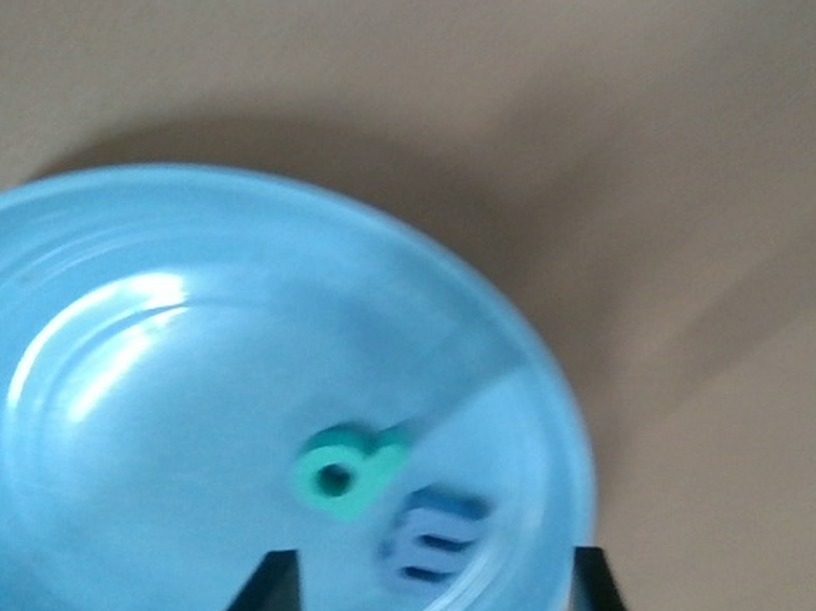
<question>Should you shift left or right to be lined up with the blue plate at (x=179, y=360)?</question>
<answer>Left, that's it.</answer>
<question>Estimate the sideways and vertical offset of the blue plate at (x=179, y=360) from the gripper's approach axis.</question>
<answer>Shift 0.069 m to the left and 0.051 m up.</answer>
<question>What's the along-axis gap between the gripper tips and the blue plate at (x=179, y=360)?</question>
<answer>0.017 m ahead.</answer>
